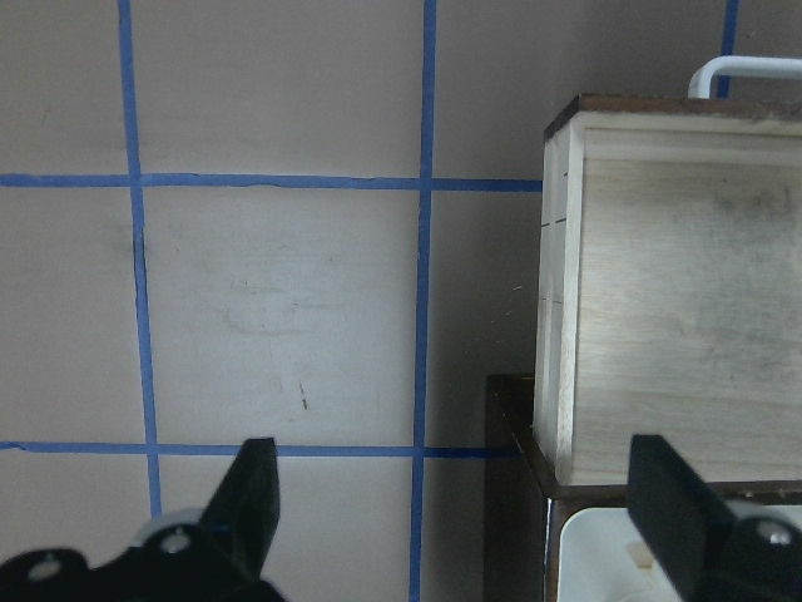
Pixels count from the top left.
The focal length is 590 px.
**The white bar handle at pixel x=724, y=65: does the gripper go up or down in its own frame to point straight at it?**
up

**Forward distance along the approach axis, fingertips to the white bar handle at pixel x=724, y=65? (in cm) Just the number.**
21.9

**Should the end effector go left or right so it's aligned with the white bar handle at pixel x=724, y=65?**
right

